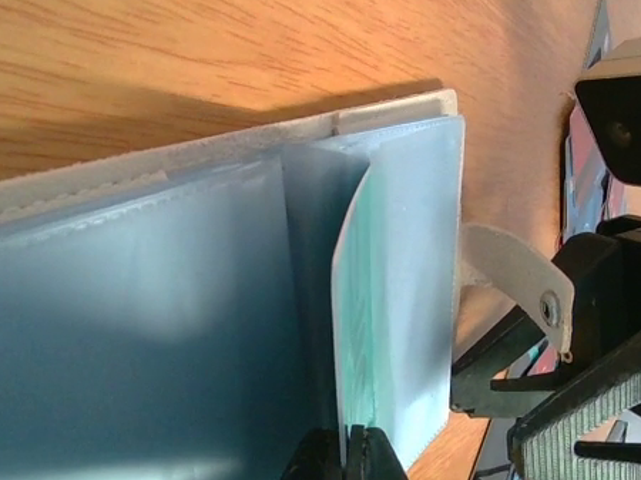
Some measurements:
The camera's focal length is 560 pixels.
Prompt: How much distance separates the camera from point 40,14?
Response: 6.8 cm.

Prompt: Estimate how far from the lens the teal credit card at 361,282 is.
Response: 10.6 cm.

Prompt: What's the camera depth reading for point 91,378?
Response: 6.7 cm.

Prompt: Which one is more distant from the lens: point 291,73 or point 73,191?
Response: Point 291,73.

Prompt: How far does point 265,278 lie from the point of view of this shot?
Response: 9.2 cm.

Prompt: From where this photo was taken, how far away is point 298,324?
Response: 10.2 cm.

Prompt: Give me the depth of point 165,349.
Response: 7.6 cm.

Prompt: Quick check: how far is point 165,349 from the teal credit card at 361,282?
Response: 4.2 cm.

